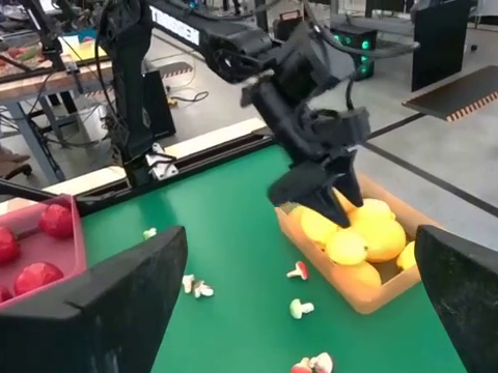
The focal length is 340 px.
how wide would u say the yellow fruit at pixel x=347, y=244 is
a) 5.6 centimetres
b) 10.3 centimetres
a)
The yellow fruit at pixel x=347, y=244 is how far from the round red toy fruit at pixel x=39, y=274?
a) 49.0 centimetres
b) 95.3 centimetres
c) 25.2 centimetres
a)
Tell me how far into the scene the yellow fruit at pixel x=347, y=244 sits, measured from the camera.
a) 125.5 centimetres
b) 49.3 centimetres
c) 78.7 centimetres
b)
